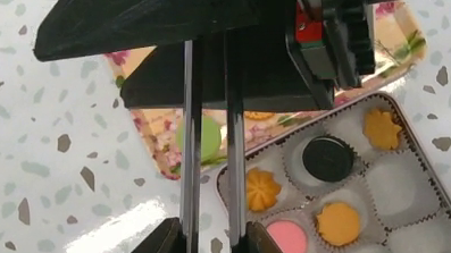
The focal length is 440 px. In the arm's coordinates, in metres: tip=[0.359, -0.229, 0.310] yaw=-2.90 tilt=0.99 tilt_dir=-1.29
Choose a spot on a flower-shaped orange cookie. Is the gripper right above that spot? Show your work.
Flower-shaped orange cookie: pixel (381, 128)
Spot straight below the gripper: (243, 224)
Gap right in the image ~ 0.130 m
Gap up in the image ~ 0.089 m
Image right, in the arm's axes = (cos(yaw), sin(yaw)) = (cos(-2.90), sin(-2.90)) = (-0.971, -0.239)
Image up, in the arm's axes = (-sin(yaw), cos(yaw)) = (0.239, -0.971)
Move = gap right * image right + gap up * image up = 0.130 * (-0.971, -0.239) + 0.089 * (0.239, -0.971) = (-0.105, -0.117) m
New position = tip + move = (0.359, -0.229) + (-0.105, -0.117) = (0.254, -0.346) m
Length of the move = sqrt((-0.105)**2 + (-0.117)**2) = 0.157 m
Lined up (within 0.02 m)? 0.157 >= 0.02, so no
